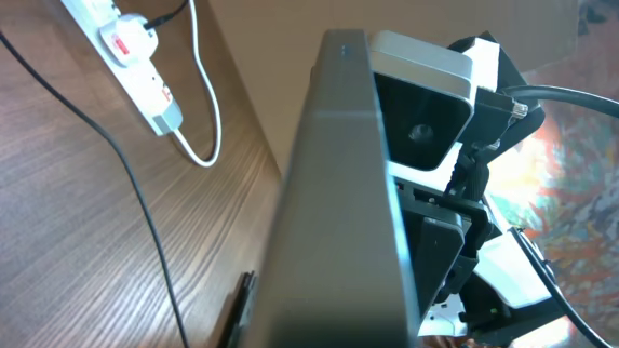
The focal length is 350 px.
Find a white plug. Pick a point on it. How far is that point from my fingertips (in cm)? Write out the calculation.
Where the fingertips would meet: at (342, 319), depth ≈ 9.5 cm
White plug: at (131, 41), depth ≈ 40.8 cm
Ahead = object depth - fingertip depth = 40.8 - 9.5 = 31.3 cm
Right of the fingertips ≈ -25.2 cm
Down from the fingertips ≈ -21.5 cm
Total distance = sqrt(ahead^2 + right^2 + down^2) = sqrt(31.3^2 + (-25.2)^2 + (-21.5)^2) = 45.6 cm
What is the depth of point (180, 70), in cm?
59.2
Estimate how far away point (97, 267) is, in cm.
35.4
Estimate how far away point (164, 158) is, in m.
0.499
